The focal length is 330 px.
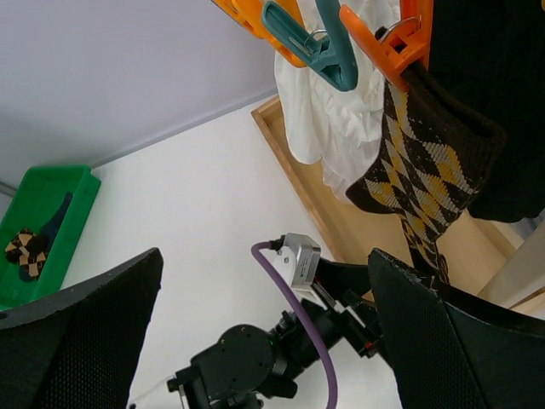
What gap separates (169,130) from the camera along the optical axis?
866mm

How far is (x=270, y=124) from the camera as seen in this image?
29.08 inches

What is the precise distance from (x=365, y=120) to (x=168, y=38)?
491mm

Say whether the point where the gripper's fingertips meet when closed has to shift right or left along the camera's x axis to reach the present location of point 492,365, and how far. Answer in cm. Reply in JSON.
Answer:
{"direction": "right", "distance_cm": 4.8}

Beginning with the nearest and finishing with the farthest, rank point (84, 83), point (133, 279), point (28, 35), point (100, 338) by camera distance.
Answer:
1. point (100, 338)
2. point (133, 279)
3. point (28, 35)
4. point (84, 83)

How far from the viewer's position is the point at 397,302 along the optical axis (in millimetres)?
115

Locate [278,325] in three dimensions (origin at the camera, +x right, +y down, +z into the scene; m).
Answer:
(0.007, 0.129, 0.362)

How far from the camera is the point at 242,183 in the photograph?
2.370ft

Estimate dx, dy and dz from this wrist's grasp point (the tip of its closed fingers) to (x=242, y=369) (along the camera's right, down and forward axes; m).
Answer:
(-0.023, 0.122, 0.142)

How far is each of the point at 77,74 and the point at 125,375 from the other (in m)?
0.771

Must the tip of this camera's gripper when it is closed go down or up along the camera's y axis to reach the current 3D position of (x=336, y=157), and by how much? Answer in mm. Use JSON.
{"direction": "up", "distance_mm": 94}

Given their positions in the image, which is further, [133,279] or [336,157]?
[336,157]

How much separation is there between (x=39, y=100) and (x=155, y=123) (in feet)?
0.822

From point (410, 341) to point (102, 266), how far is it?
79.6 cm

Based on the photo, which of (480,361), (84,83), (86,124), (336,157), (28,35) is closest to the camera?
(480,361)

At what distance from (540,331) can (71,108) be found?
3.011ft

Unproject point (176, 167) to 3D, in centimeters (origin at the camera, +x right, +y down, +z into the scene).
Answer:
(-23.3, -9.7, 81.3)

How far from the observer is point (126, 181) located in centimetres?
85.6

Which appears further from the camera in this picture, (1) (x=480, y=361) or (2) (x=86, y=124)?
(2) (x=86, y=124)

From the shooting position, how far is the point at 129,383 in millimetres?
114

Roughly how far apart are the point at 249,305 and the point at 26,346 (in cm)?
55.7

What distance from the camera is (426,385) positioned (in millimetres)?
94

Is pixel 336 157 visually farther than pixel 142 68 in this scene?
No

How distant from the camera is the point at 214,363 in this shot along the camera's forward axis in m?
0.302

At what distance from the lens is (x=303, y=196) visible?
0.611 meters

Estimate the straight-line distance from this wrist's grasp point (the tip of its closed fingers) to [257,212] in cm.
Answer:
53.0

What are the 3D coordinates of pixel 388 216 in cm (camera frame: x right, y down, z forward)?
(20.1, 1.5, 57.5)
